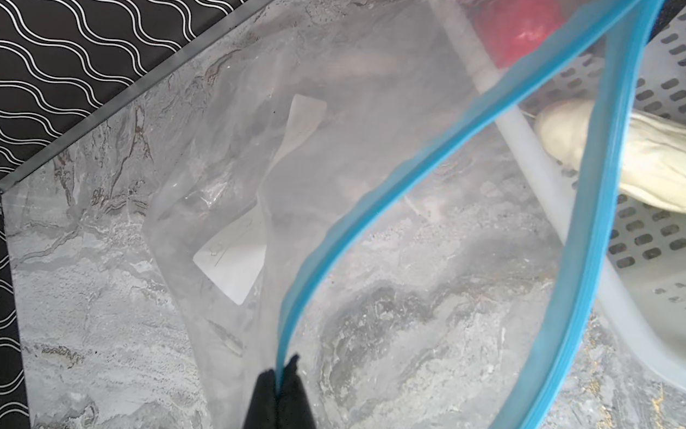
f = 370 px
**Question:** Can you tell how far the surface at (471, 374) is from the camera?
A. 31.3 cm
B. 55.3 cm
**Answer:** A. 31.3 cm

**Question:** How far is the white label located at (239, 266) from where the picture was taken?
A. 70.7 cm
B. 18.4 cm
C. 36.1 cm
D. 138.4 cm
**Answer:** C. 36.1 cm

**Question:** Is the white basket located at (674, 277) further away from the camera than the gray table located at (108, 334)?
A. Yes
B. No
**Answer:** B. No

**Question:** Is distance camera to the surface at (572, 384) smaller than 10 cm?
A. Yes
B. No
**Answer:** B. No

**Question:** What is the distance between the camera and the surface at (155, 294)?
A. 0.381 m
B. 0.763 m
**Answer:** A. 0.381 m

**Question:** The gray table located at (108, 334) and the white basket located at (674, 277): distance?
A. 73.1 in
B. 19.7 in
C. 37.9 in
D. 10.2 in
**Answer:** B. 19.7 in

